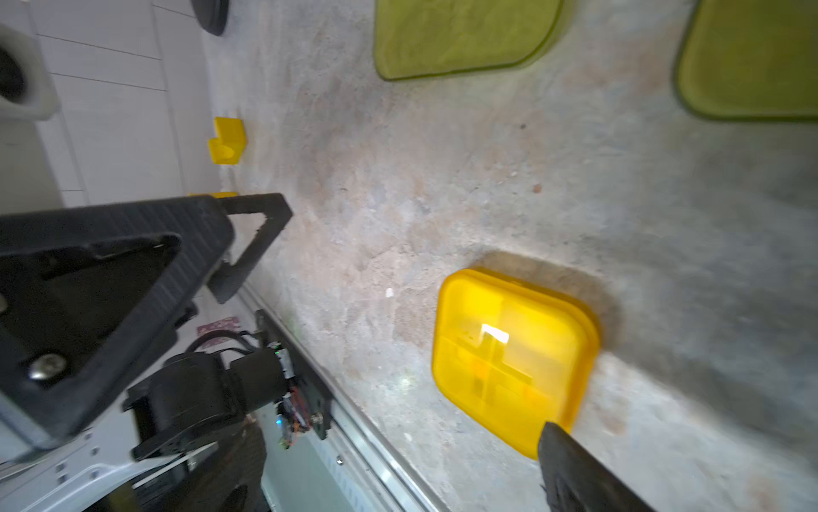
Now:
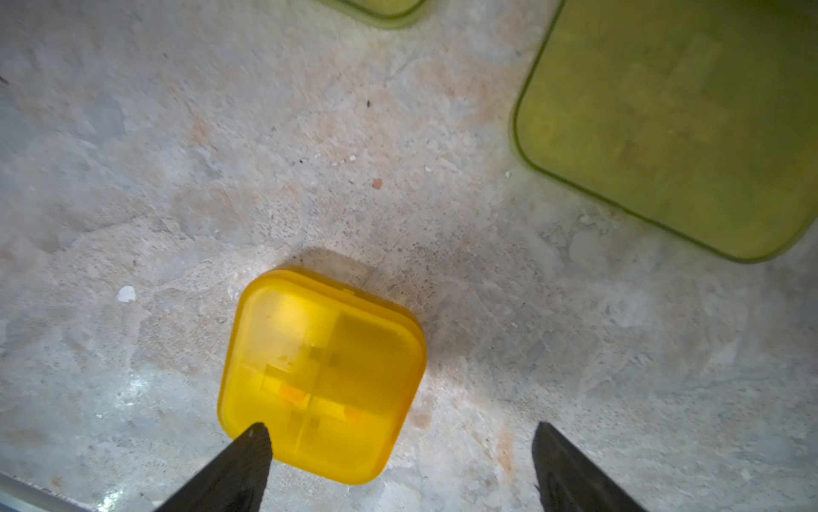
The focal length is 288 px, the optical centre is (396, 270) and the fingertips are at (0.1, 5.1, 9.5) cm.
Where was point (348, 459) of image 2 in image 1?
[522, 429]
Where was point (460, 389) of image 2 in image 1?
[665, 397]
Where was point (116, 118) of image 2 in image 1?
[382, 193]
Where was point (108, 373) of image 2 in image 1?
[383, 341]
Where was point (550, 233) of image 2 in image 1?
[792, 189]
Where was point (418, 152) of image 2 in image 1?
[574, 149]
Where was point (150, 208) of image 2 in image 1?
[397, 239]
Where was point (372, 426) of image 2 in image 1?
[540, 403]
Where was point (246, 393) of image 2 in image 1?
[447, 359]
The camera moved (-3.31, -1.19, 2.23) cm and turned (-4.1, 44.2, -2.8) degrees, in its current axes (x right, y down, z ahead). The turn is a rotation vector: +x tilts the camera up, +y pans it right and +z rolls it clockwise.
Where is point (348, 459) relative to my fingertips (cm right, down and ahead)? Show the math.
Same point in image 1: (522, 429)
Lens distortion: small
Corrected for the turn = (522, 429) rotated by (4.1, -44.2, 2.8) degrees = (280, 401)
Disparity in x = 280 - 348 = -68 px
Pixels from centre = 280 - 396 = -116 px
Depth = (focal length * move right - pixels from centre * move ahead) / disparity = (288 * (-3.31) - (-116) * 2.23) / (-68) = (-953.28 - (-258.68)) / (-68) = -694.6 / (-68) = 10.2 cm
Right of the camera ≈ -1.7 cm
Down from the camera ≈ 6.2 cm
From the fingertips = (right, down, depth) - fingertips = (-1.7, 6.2, 10.2) - (0.1, 5.1, 9.5) = (-1.8, 1.1, 0.7) cm
Would the fingertips close on that exact spot? maybe
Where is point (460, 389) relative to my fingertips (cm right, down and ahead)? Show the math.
Same point in image 1: (665, 397)
Lens distortion: small
Corrected for the turn = (665, 397) rotated by (4.1, -44.2, 2.8) degrees = (384, 348)
Disparity in x = 384 - 460 = -76 px
Pixels from centre = 384 - 396 = -12 px
Depth = (focal length * move right - pixels from centre * move ahead) / disparity = (288 * (-3.31) - (-12) * 2.23) / (-76) = (-953.28 - (-26.76)) / (-76) = -926.52 / (-76) = 12.2 cm
Right of the camera ≈ 2.7 cm
Down from the camera ≈ 4.7 cm
From the fingertips = (right, down, depth) - fingertips = (2.7, 4.7, 12.2) - (0.1, 5.1, 9.5) = (2.6, -0.4, 2.7) cm
Would the fingertips close on that exact spot? no
